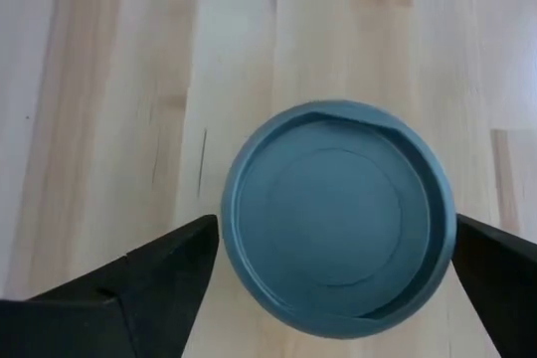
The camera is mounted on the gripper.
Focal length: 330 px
* **the can offset above or below gripper aim (wrist camera):** up by 1.2 cm
